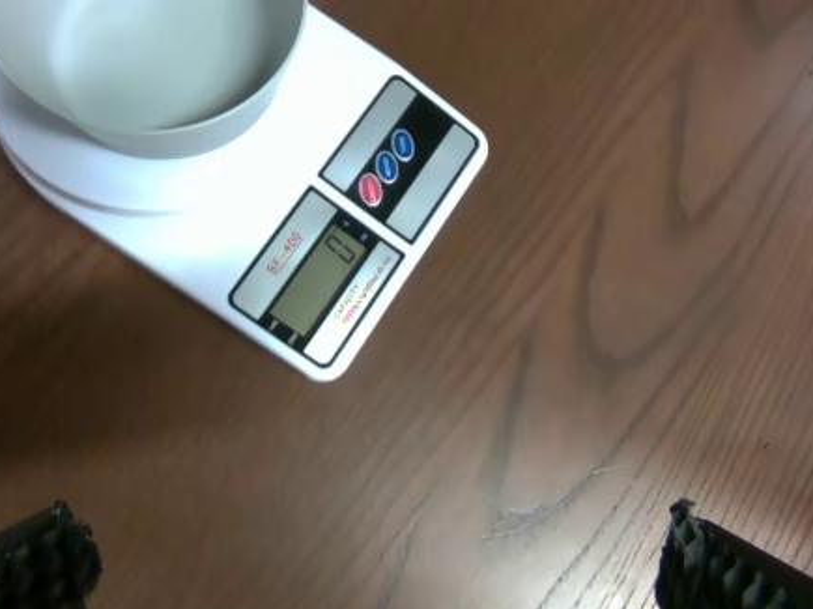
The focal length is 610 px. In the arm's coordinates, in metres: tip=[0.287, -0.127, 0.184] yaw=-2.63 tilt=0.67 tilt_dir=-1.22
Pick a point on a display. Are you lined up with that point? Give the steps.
Display: at (328, 277)
Where the gripper would land if lowered straight down: (328, 493)
Gap right in the image ≈ -0.003 m
Gap up in the image ≈ 0.098 m
Image right, in the arm's axes = (cos(yaw), sin(yaw)) = (cos(-2.63), sin(-2.63)) = (-0.872, -0.490)
Image up, in the arm's axes = (-sin(yaw), cos(yaw)) = (0.490, -0.872)
Move = gap right · image right + gap up · image up = -0.003 · (-0.872, -0.490) + 0.098 · (0.490, -0.872) = (0.051, -0.084) m
Goal = tip + move = (0.287, -0.127) + (0.051, -0.084) = (0.338, -0.211) m
Length of the move = √(0.051² + (-0.084)²) = 0.098 m
Lined up (within 0.02 m)? 0.098 ≥ 0.02, so no
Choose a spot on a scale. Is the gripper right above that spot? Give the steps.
Scale: at (184, 223)
Where the gripper would land if lowered straight down: (328, 493)
Gap right in the image ≈ -0.068 m
Gap up in the image ≈ 0.117 m
Image right, in the arm's axes = (cos(yaw), sin(yaw)) = (cos(-2.63), sin(-2.63)) = (-0.872, -0.490)
Image up, in the arm's axes = (-sin(yaw), cos(yaw)) = (0.490, -0.872)
Move = gap right · image right + gap up · image up = -0.068 · (-0.872, -0.490) + 0.117 · (0.490, -0.872) = (0.117, -0.069) m
Goal = tip + move = (0.287, -0.127) + (0.117, -0.069) = (0.404, -0.196) m
Length of the move = √(0.117² + (-0.069)²) = 0.136 m
Lined up (within 0.02 m)? 0.136 ≥ 0.02, so no
